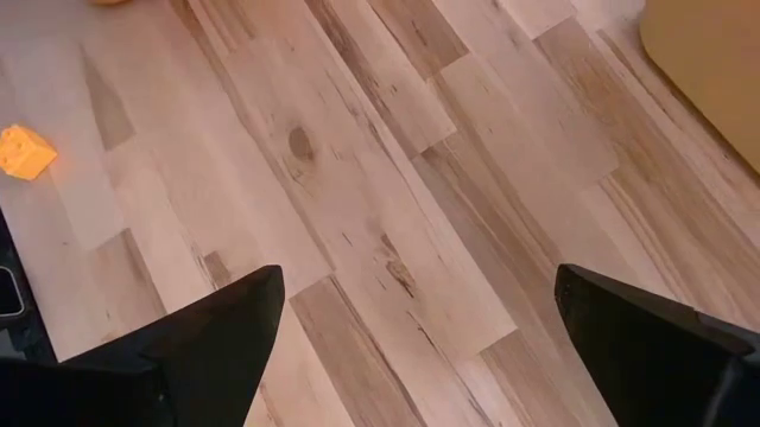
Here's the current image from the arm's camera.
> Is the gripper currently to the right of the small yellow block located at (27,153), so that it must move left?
yes
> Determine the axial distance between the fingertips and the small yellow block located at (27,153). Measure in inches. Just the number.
8.5
